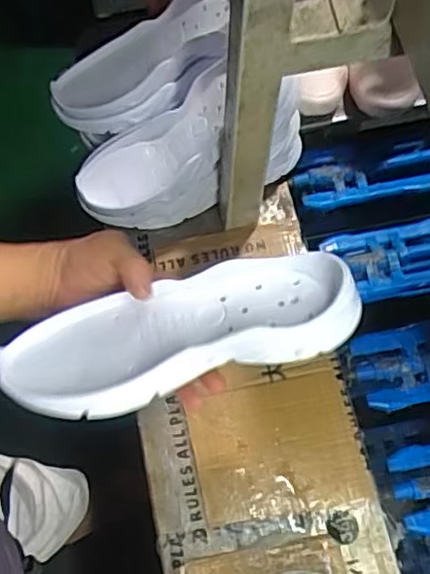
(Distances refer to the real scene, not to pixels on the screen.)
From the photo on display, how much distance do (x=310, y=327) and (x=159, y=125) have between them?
36.9cm

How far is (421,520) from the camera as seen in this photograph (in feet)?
2.245

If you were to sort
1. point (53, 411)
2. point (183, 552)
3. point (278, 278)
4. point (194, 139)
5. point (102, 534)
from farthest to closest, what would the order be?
point (102, 534) → point (194, 139) → point (183, 552) → point (278, 278) → point (53, 411)

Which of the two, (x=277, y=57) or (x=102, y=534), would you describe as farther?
(x=102, y=534)

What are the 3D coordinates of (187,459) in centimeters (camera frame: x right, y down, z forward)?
(-3.0, 18.7, 67.0)

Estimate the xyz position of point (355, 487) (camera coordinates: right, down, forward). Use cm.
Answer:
(14.6, 20.9, 65.3)

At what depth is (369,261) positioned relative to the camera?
80.7cm

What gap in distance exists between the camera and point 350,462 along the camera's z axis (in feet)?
2.176

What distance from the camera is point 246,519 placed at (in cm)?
64.3

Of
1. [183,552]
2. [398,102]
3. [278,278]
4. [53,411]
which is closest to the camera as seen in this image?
[53,411]

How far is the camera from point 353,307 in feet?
1.530

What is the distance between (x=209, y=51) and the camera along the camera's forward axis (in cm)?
72.9

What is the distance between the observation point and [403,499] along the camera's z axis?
688 mm

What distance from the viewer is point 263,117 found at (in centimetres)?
59.3

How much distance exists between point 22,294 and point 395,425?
59.9cm

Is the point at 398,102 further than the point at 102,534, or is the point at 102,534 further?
the point at 102,534

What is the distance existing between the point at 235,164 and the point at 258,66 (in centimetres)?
13.3

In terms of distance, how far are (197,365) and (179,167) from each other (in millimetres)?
295

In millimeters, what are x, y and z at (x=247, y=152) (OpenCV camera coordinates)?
(31, -131, 633)

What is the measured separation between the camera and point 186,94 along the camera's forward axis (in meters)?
0.738

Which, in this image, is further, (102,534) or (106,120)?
(102,534)

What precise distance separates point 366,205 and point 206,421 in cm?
38.2

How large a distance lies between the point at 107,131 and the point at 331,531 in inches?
20.26
